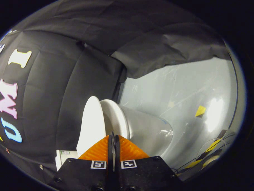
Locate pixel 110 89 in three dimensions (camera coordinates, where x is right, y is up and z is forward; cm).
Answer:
(-15.2, 6.8, 85.7)

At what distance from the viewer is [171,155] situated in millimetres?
310

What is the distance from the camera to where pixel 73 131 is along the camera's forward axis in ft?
2.208

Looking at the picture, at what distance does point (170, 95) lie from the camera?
1.554ft

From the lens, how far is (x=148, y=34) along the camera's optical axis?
0.458m

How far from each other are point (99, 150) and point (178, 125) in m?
0.408

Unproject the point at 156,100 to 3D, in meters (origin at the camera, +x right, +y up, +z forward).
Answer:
(0.186, -0.035, 0.541)

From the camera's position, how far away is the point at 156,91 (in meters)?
0.570

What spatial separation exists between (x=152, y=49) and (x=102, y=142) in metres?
0.678

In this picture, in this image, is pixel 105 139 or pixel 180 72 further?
pixel 180 72

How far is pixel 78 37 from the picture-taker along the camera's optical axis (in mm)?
518

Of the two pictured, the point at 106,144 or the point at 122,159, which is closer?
the point at 122,159

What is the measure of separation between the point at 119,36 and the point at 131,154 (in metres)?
0.729

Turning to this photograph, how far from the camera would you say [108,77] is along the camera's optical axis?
2.683 ft

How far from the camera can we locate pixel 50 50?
43.9 centimetres

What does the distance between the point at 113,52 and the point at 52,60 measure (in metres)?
0.555

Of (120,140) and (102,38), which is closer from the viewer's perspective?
(120,140)
